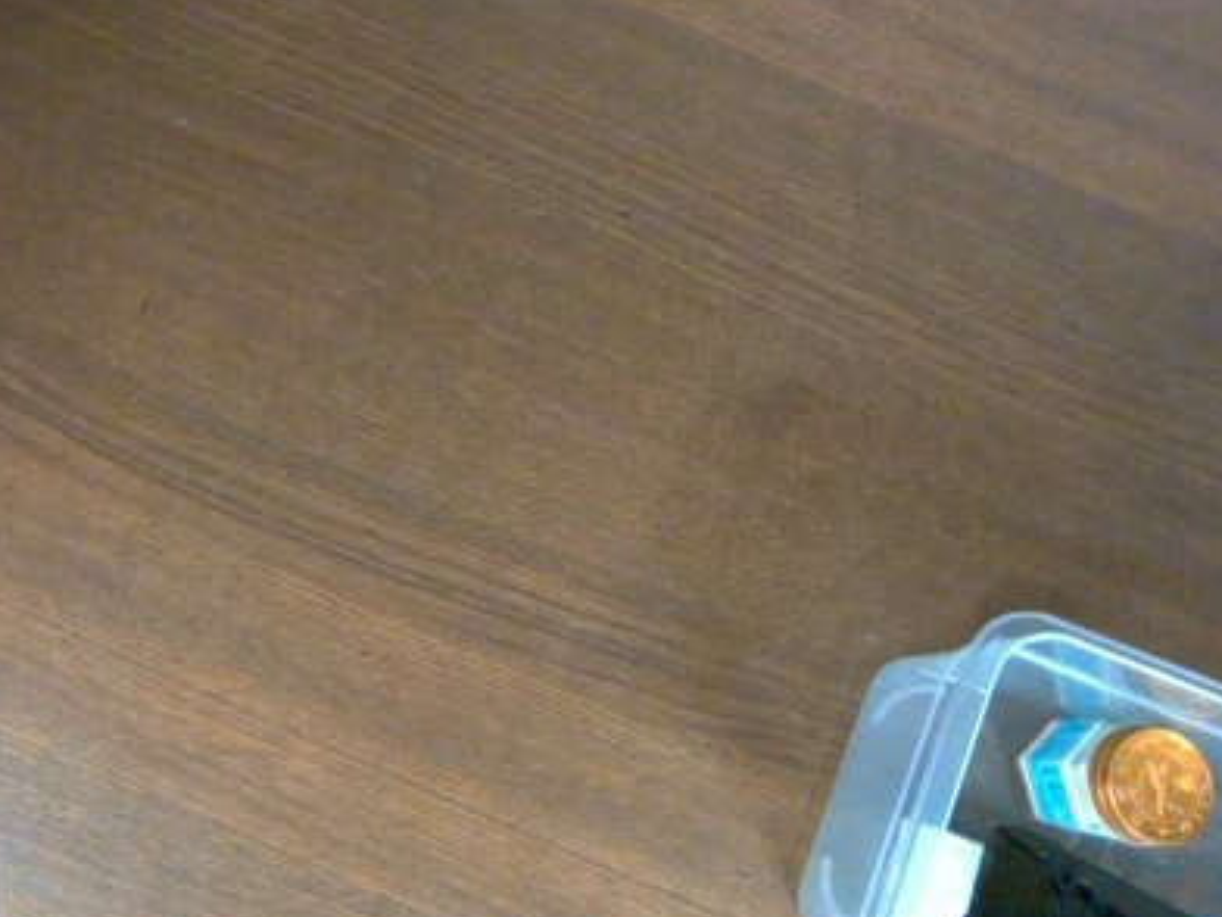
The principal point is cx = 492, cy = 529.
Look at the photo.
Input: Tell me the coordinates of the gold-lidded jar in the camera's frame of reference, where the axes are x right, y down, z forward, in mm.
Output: 223, 82, 340
